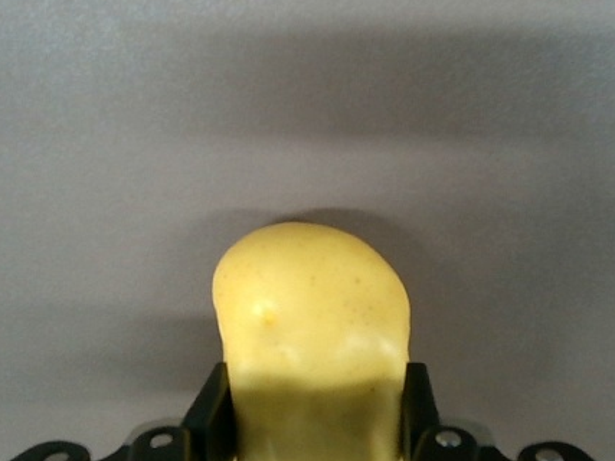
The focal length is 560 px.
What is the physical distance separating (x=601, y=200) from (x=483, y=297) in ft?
0.136

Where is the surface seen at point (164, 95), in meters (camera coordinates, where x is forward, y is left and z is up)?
(0.142, 0.036, 0.034)

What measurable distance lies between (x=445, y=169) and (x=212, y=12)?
2.76 inches

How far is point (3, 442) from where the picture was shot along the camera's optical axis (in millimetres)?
180

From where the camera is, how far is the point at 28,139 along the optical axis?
0.486ft

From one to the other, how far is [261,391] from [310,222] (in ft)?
0.147

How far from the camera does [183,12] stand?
0.444 feet

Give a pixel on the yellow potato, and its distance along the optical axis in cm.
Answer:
(310,317), 13.5 cm

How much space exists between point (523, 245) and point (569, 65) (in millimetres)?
49

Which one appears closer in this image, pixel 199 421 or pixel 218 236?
pixel 199 421

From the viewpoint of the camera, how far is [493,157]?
142mm

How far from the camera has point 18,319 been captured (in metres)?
0.166

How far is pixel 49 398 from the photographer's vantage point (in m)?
0.174

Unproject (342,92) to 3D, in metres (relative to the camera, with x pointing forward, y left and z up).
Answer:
(0.139, -0.009, 0.035)

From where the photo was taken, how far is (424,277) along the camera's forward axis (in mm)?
155

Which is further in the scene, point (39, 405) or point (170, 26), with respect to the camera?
point (39, 405)

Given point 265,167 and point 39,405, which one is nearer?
point 265,167

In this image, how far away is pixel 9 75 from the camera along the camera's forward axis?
0.143 m
